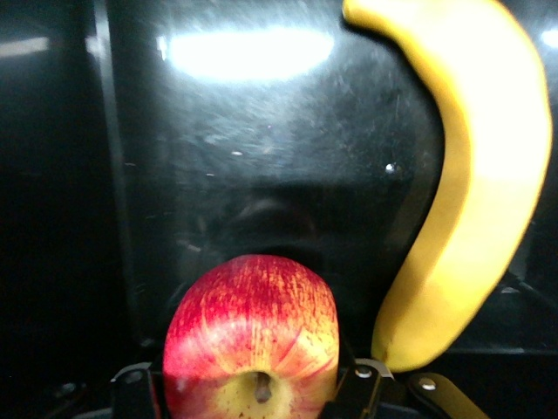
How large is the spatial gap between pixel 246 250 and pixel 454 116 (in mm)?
126

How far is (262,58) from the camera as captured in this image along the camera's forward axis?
6.59 inches

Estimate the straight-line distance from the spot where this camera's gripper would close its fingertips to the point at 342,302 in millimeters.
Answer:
60

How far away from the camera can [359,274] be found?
7.75 inches

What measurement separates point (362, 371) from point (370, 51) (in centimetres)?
14.3

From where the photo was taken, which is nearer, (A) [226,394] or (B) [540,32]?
(A) [226,394]

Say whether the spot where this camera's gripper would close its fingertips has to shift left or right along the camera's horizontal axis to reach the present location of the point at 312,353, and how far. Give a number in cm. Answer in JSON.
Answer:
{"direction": "right", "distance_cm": 2.0}

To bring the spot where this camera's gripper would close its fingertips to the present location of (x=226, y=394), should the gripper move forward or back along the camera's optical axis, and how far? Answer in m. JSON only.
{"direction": "back", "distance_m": 0.053}

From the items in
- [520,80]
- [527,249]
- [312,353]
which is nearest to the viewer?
[312,353]

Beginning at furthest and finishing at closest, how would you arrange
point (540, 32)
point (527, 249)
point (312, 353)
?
point (527, 249)
point (540, 32)
point (312, 353)

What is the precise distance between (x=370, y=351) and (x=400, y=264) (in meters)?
0.054

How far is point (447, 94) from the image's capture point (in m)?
0.148

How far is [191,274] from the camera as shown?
199 millimetres

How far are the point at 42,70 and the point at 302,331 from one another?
139mm

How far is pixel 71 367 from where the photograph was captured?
0.151 metres

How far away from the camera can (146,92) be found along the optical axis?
0.173m

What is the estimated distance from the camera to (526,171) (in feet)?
0.460

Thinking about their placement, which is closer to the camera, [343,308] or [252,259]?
[252,259]

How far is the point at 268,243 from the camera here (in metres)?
0.194

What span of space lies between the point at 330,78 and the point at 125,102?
10.6 centimetres

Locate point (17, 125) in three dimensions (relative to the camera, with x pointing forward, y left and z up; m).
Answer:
(0.120, 0.095, 0.031)

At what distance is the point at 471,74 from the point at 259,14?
0.328ft

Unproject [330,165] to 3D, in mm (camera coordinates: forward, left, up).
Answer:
(181, -26, 26)

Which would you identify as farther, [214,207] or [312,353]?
[214,207]

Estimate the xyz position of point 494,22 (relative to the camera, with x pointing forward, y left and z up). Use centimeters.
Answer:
(13.2, -8.4, 7.5)

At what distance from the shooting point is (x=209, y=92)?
172 millimetres

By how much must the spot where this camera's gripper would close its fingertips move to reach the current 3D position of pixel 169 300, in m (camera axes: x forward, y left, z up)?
(0.039, 0.057, 0.010)
